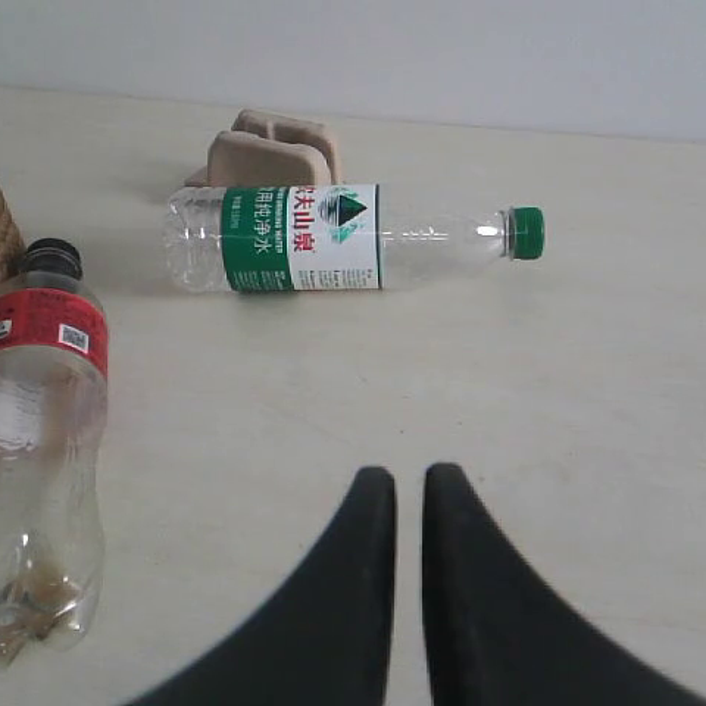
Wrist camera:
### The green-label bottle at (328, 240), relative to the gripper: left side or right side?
Left for the green-label bottle at (328, 240).

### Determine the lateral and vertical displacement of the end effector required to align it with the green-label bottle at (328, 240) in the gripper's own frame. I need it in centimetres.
It's 4.5 cm to the left and 3.0 cm down.

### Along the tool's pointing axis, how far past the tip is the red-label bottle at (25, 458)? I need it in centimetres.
Looks like 18.5 cm.

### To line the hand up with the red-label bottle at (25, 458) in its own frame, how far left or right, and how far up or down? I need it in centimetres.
The sideways and vertical offset from the gripper's axis to the red-label bottle at (25, 458) is 17.0 cm to the left and 9.9 cm down.

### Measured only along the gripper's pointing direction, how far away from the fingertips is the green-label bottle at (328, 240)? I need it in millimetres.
309 mm along the approach axis.

